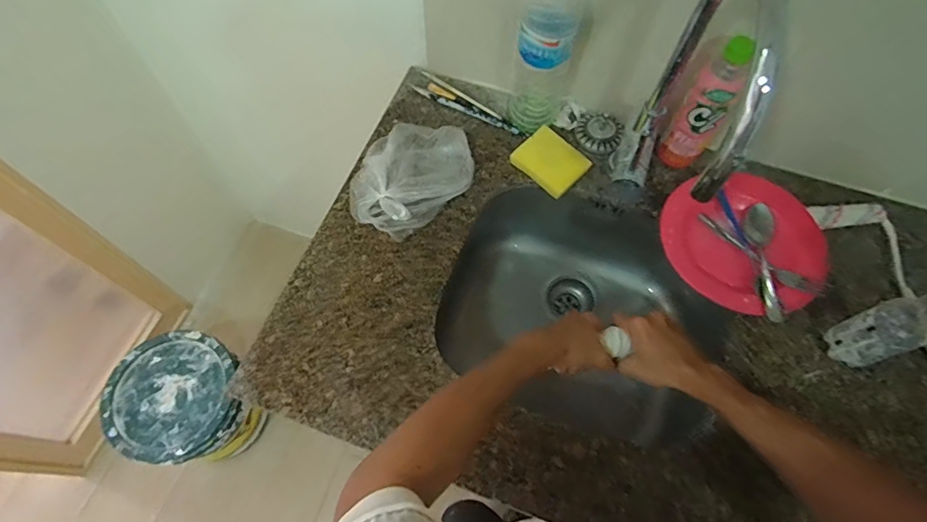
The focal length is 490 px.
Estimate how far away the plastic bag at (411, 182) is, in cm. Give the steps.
Opposite edges: (350, 181), (472, 181)
Physical span ≈ 18.1 cm
Span in the image = 472 - 350 = 122 px
Distance from the camera = focal length × physical span / span in the image = 490 × 18.1 / 122 = 72.7 cm
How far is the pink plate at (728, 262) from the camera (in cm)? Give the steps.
Opposite edges: (661, 243), (828, 244)
Physical span ≈ 23.2 cm
Span in the image = √((828 - 661)² + (244 - 243)²) = 167 px
Distance from the camera = focal length × physical span / span in the image = 490 × 23.2 / 167 = 68.1 cm
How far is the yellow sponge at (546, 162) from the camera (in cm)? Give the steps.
Opposite edges: (524, 140), (575, 182)
Physical span ≈ 10.0 cm
Span in the image = √((575 - 524)² + (182 - 140)²) = 66 px
Distance from the camera = focal length × physical span / span in the image = 490 × 10.0 / 66 = 74.2 cm
